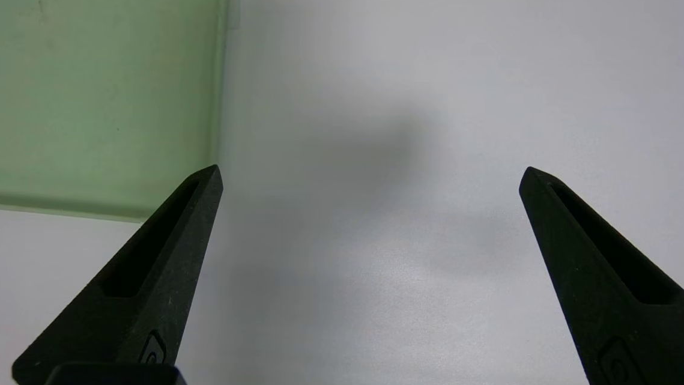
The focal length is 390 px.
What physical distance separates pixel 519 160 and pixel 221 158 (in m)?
0.168

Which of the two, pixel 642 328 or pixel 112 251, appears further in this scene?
pixel 112 251

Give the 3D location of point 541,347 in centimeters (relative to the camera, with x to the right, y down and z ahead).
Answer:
(11.5, 9.0, 22.4)

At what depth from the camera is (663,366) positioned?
6.1cm

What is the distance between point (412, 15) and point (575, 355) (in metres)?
0.215

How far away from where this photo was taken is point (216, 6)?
21.6cm

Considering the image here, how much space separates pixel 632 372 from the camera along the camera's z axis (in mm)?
67

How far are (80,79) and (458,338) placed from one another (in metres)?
0.263

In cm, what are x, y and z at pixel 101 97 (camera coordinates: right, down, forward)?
(-13.7, -5.4, 21.9)

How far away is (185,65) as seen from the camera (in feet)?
0.715

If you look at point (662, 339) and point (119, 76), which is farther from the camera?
point (119, 76)

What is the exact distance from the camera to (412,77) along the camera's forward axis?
21.8 cm

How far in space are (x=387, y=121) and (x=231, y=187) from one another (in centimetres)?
9.6

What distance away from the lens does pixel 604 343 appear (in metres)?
0.075

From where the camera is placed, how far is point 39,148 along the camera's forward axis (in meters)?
0.221

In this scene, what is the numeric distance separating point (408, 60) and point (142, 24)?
0.494 feet

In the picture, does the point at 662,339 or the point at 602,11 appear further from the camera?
the point at 602,11

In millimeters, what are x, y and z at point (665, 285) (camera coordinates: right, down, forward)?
(60, 17, 72)

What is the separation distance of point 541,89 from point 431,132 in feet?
0.213

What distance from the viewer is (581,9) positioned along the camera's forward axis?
0.215m

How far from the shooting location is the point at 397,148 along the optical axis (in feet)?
0.723
